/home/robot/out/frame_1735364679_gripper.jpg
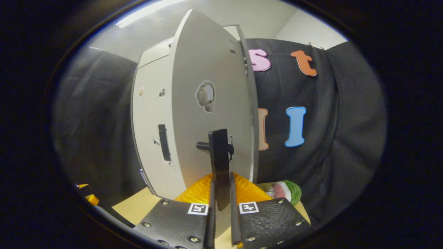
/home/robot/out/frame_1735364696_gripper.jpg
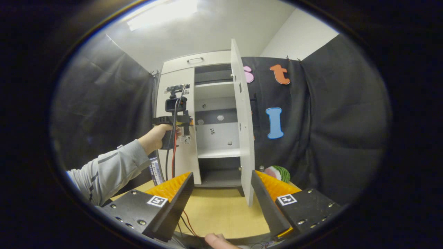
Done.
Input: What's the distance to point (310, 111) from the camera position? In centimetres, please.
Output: 84.1 centimetres
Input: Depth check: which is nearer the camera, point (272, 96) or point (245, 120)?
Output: point (245, 120)
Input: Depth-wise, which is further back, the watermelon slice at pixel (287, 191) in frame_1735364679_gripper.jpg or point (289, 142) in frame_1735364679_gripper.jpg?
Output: point (289, 142) in frame_1735364679_gripper.jpg
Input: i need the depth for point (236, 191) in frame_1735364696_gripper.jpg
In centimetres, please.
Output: 63.5 centimetres
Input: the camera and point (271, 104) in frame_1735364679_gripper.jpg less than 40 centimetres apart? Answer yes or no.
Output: no
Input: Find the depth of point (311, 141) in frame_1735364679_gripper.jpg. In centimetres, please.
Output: 62.0 centimetres
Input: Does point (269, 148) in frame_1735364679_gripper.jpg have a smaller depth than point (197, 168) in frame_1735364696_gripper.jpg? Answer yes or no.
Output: no
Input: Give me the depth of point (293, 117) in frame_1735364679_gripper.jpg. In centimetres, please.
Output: 62.9 centimetres
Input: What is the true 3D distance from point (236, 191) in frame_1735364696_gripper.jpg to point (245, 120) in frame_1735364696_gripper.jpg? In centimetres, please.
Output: 58.4 centimetres
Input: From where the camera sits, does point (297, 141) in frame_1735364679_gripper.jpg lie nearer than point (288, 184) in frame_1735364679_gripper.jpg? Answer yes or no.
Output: no
